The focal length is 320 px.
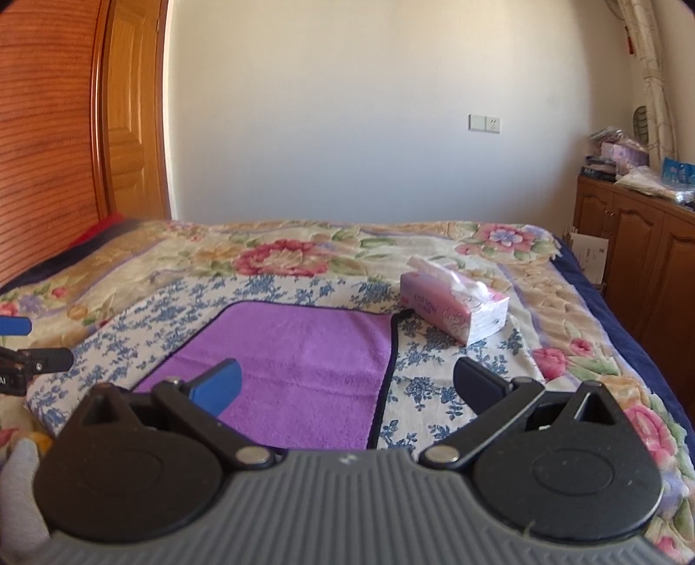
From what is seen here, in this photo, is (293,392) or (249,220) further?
(249,220)

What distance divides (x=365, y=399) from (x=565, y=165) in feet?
5.842

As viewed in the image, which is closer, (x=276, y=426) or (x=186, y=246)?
(x=276, y=426)

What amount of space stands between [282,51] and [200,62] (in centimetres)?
56.6

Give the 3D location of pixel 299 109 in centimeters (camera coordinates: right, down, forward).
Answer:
(-27.2, -96.0, 157.2)

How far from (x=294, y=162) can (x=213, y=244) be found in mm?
978

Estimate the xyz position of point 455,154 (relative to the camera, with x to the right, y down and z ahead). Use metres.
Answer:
(0.560, -0.683, 1.531)

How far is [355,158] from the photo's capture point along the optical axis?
64.64 inches

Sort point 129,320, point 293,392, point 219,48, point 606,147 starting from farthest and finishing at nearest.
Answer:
point 219,48, point 606,147, point 129,320, point 293,392

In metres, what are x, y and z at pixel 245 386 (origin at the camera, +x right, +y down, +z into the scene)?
(-0.118, 0.116, 0.340)

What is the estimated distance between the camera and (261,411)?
1.005 ft

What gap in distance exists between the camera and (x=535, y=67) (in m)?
1.214

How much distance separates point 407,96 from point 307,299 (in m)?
1.390

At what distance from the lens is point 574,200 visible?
4.806ft

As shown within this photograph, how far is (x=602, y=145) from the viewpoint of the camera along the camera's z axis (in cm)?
117.5

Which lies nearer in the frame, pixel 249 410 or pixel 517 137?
pixel 249 410

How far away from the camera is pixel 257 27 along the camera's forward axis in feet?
4.503

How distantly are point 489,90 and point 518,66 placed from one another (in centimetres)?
24.7

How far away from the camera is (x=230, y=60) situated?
1480mm

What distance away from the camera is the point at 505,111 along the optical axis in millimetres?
1370

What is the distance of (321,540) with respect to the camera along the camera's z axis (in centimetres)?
3.6

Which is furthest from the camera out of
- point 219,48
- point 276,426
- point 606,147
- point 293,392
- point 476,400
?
point 219,48

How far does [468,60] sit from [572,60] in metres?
0.651
